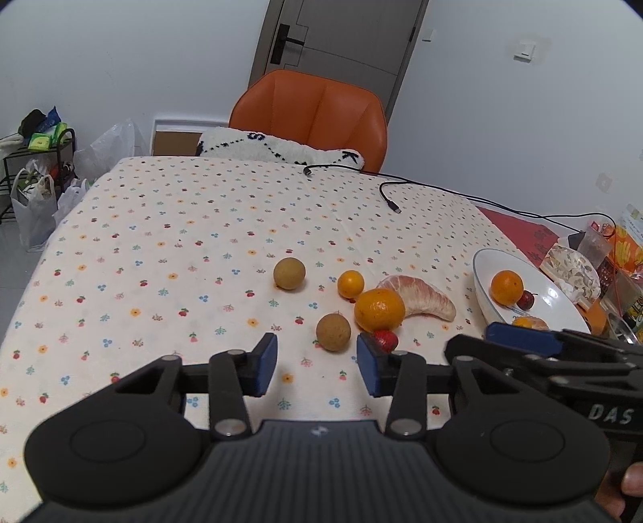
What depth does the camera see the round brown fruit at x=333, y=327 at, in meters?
0.207 meters.
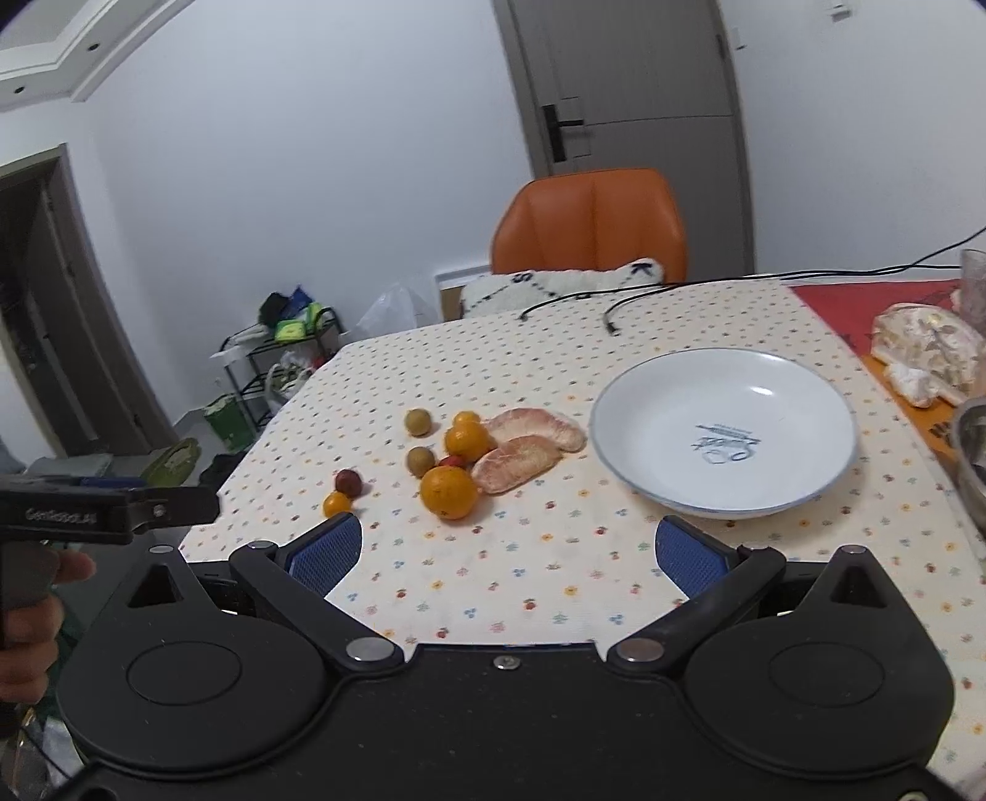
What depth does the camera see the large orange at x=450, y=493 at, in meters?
0.325 meters.
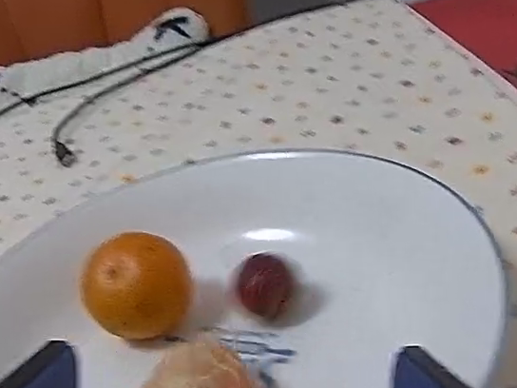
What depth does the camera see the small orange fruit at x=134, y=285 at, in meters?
0.258 meters.
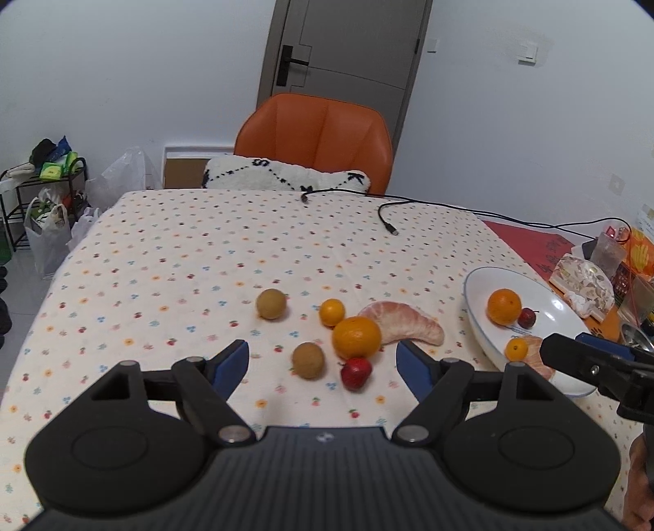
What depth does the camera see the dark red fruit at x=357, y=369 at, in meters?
0.212 meters.
